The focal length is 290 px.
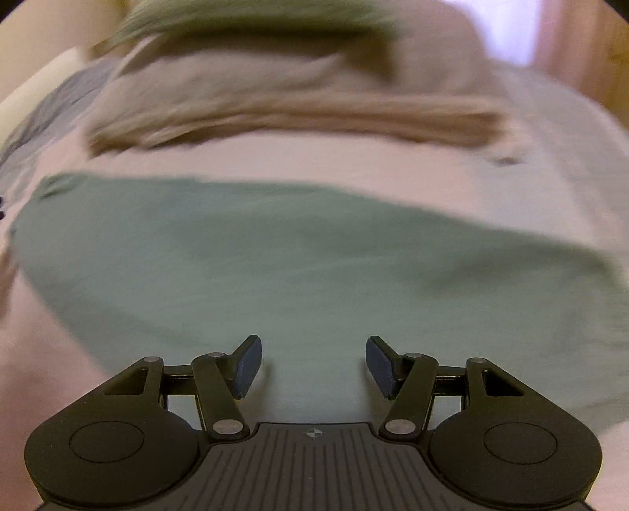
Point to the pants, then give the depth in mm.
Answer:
(298, 267), 237 mm

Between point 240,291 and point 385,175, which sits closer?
point 240,291

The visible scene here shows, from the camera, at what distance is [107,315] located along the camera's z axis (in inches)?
8.74

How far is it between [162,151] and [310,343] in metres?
0.364

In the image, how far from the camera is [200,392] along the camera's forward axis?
71 mm

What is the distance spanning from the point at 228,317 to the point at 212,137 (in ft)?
0.955

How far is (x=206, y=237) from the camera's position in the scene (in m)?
0.264

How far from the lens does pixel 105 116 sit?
1.173ft

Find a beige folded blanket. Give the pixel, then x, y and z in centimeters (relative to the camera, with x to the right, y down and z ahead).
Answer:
[283,99], at (-3.4, -21.8, 32.6)

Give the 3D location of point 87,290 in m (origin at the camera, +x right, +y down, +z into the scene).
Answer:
(-0.228, 0.020, 0.236)

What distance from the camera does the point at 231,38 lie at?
12.17 inches

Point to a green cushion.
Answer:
[243, 15]

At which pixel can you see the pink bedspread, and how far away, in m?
(353,161), 0.322 m

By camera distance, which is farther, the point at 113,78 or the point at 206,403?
the point at 113,78

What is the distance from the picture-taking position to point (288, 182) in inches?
11.60

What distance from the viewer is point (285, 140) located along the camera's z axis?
1.162 ft

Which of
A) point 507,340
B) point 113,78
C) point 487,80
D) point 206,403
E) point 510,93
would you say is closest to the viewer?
point 206,403

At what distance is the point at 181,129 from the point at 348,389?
40.5cm

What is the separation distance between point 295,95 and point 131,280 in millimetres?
285

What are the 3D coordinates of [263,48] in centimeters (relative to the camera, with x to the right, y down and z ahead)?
(-6.2, -29.6, 30.5)

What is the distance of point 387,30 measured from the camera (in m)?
0.268
